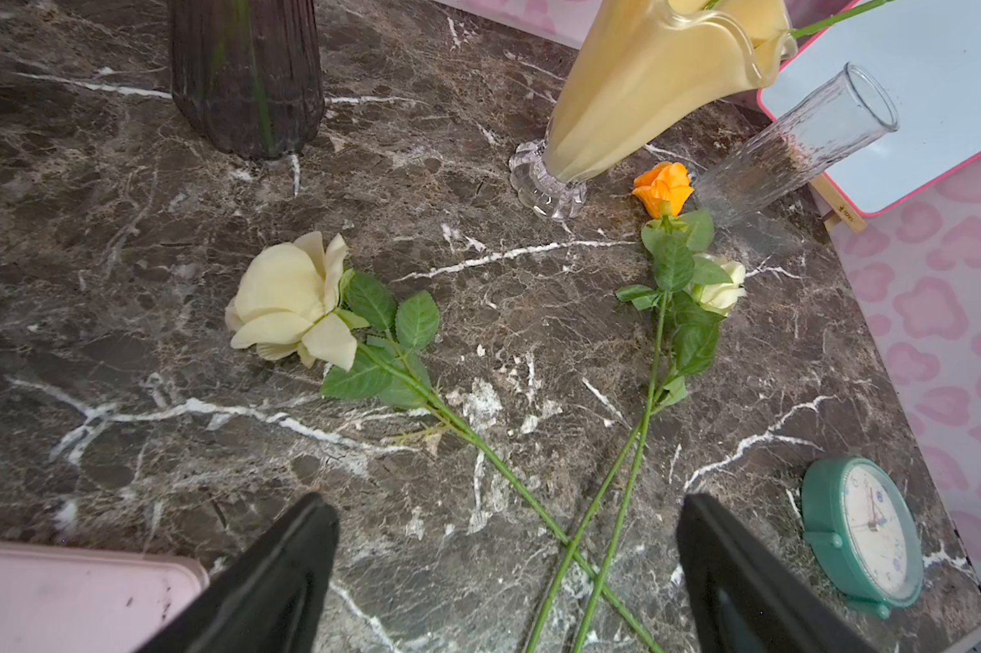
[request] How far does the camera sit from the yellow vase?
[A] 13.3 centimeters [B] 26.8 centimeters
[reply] [B] 26.8 centimeters
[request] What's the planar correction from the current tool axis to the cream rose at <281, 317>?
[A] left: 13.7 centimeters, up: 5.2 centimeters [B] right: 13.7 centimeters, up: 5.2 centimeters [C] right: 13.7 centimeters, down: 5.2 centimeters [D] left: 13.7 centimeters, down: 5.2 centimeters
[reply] [D] left: 13.7 centimeters, down: 5.2 centimeters
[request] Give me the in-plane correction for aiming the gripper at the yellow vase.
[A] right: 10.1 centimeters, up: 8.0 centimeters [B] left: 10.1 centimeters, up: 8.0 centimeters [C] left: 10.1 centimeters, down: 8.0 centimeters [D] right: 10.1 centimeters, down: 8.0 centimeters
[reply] [A] right: 10.1 centimeters, up: 8.0 centimeters
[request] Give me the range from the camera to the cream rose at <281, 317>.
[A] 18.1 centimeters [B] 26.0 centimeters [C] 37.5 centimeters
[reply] [B] 26.0 centimeters
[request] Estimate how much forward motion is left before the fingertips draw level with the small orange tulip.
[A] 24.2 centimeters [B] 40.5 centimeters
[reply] [B] 40.5 centimeters
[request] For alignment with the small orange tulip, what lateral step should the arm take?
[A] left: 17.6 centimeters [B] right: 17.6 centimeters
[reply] [B] right: 17.6 centimeters
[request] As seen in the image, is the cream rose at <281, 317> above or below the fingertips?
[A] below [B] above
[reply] [B] above
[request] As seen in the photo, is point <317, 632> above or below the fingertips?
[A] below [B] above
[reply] [A] below
